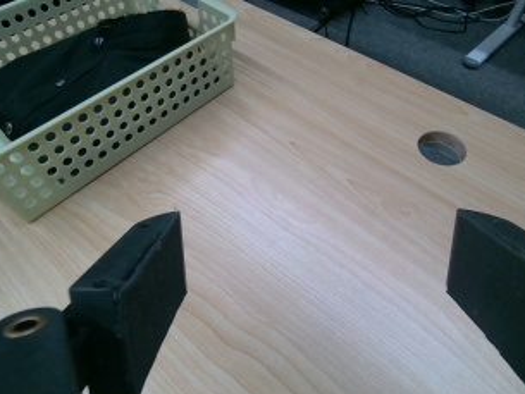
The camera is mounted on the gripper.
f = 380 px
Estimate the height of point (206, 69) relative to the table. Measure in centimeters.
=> about 4.4 cm
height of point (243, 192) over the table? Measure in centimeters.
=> about 0.0 cm
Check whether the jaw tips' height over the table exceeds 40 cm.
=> no
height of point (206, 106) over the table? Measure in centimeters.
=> about 0.0 cm
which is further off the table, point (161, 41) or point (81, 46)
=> point (161, 41)
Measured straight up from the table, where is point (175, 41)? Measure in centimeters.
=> about 6.5 cm
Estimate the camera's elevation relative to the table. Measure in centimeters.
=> about 28.6 cm
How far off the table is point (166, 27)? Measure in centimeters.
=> about 8.0 cm
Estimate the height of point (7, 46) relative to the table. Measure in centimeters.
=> about 4.9 cm
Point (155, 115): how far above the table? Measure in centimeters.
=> about 2.9 cm
